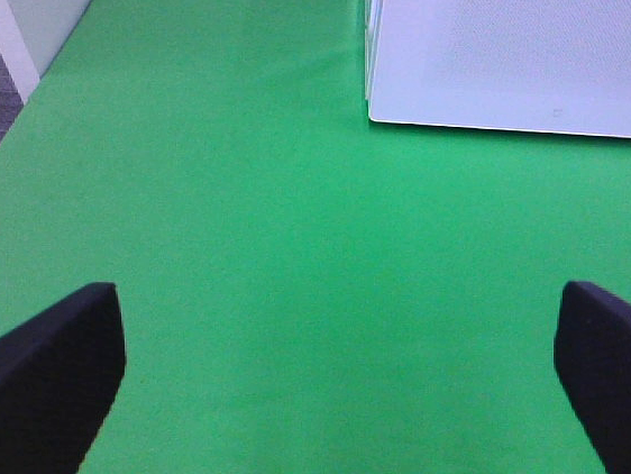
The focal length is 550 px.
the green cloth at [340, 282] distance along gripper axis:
9.6 inches
